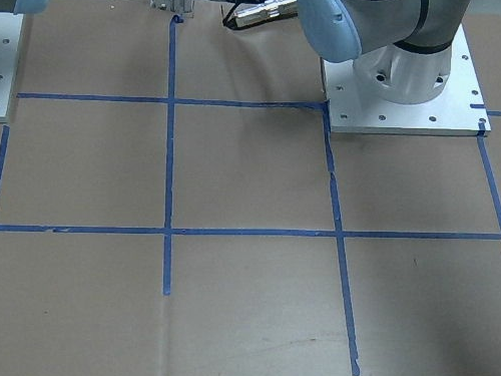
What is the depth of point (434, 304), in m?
0.934
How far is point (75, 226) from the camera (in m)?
0.969
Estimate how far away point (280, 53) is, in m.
1.150
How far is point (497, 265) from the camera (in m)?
0.969
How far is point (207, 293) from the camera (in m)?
0.925
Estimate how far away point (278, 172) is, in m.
1.030
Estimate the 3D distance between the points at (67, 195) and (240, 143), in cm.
26.8
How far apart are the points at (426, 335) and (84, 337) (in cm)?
44.0
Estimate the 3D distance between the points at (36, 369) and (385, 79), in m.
0.680
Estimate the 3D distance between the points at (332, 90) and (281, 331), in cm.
42.8
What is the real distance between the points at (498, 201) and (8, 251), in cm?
70.7
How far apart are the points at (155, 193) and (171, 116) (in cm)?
15.2
